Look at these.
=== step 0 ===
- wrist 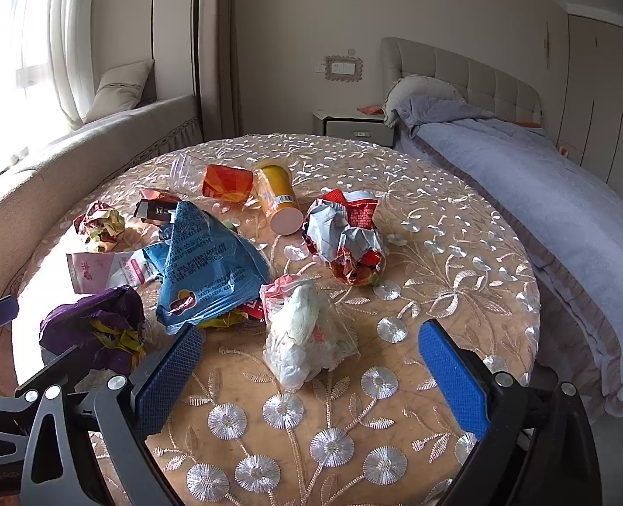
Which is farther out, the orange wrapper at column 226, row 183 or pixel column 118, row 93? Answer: pixel column 118, row 93
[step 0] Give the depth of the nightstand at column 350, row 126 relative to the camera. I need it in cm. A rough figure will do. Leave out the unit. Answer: 148
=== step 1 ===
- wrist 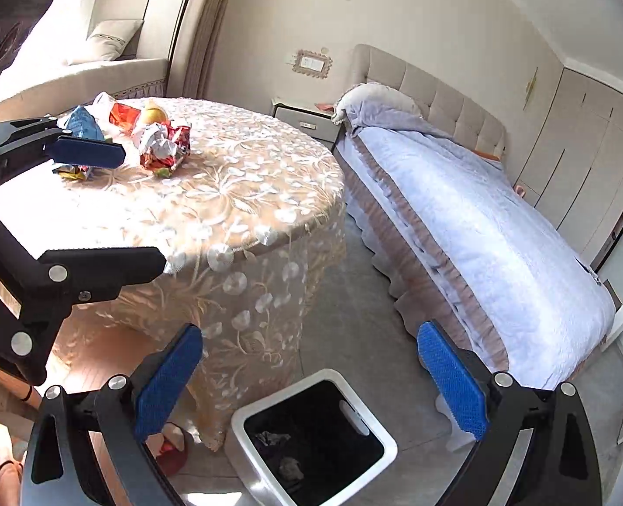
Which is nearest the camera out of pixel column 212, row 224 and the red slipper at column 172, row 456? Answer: pixel column 212, row 224
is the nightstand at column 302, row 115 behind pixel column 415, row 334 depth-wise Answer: yes
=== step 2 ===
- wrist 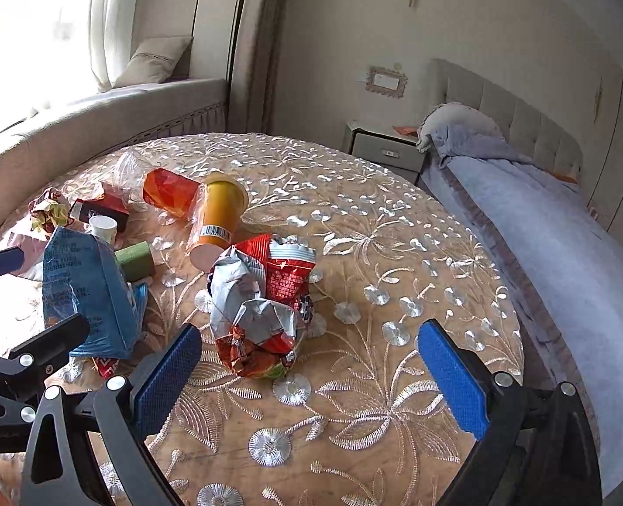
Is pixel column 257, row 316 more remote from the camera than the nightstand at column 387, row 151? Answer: no
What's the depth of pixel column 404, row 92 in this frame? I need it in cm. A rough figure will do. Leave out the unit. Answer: 154
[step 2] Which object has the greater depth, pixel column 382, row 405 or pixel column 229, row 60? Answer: pixel column 229, row 60
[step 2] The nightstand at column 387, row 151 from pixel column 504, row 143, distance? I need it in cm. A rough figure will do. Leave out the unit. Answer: 79
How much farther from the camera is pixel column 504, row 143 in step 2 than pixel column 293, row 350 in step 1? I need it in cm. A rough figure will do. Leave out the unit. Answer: 86
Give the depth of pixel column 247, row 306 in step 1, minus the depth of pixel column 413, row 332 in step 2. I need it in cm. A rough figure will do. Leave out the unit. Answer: 5
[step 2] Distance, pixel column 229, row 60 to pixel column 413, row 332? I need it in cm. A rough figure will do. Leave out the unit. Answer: 151
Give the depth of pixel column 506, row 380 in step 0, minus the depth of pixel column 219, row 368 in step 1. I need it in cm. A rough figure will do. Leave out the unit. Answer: -21
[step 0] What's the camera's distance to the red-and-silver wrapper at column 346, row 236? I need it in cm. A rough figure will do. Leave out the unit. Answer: 22
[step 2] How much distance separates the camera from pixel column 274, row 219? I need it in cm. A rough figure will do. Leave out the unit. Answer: 31
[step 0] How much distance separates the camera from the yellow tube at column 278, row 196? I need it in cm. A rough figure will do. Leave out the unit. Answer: 27
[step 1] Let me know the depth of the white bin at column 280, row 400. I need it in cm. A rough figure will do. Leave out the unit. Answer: 36
